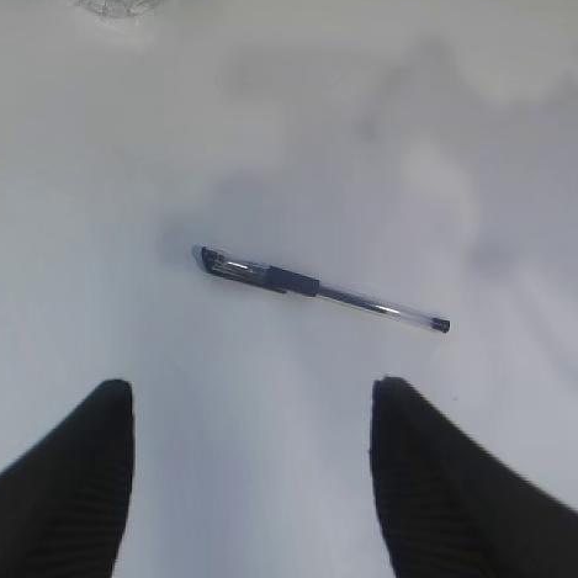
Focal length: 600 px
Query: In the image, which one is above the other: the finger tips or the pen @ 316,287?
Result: The pen @ 316,287.
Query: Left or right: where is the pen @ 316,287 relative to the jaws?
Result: Right.
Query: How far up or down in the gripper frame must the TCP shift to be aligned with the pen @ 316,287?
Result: Down by 2.4 in.
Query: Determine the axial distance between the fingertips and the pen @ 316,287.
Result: About 8.1 in.
